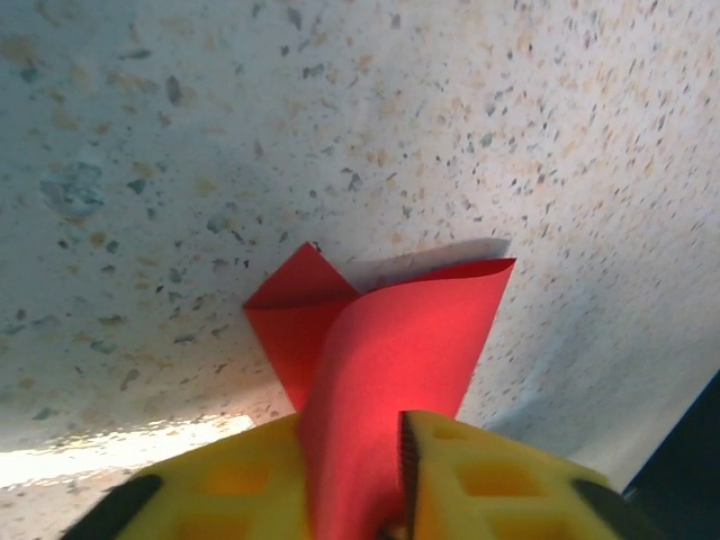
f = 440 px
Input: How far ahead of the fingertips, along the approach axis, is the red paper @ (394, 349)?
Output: 0.020 m.
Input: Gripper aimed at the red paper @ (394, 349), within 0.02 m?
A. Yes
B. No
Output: A
